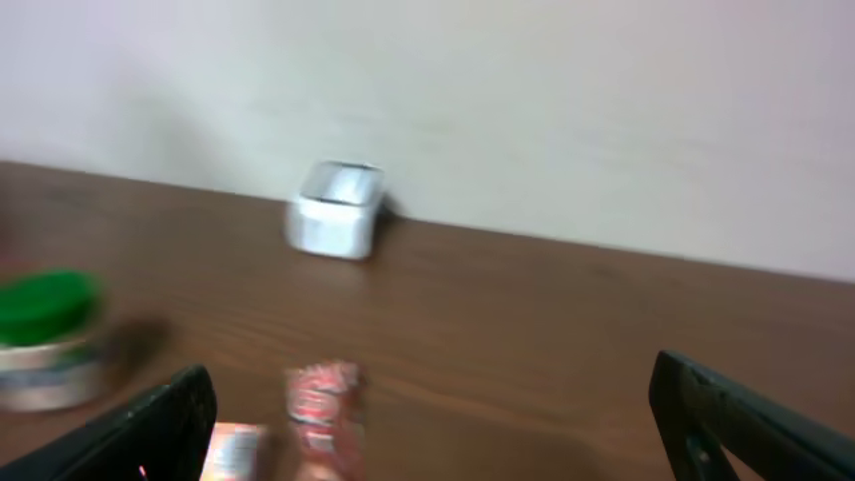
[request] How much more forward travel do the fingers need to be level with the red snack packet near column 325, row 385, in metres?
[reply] 0.164 m in the pointing direction.
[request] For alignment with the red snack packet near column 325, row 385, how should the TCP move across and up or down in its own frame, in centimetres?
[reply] Go 7.1 cm left and 15.2 cm down.
